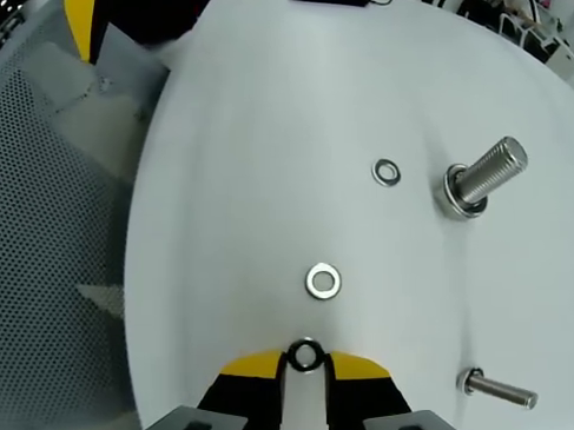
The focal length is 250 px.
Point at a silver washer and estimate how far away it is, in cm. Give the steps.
Position in the image: (323, 269)
Opposite edges: (322, 263), (322, 299)
Size in pixels = 299 - 263 = 36 px
Real size ≈ 2.0 cm
Distance = focal length * real size / size in pixels = 250 * 2.0 / 36 = 13.9 cm
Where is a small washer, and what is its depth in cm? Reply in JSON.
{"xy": [307, 341], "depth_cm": 12.5}
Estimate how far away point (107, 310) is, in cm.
13.2
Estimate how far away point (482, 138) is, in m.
0.158
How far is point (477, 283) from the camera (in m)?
0.130
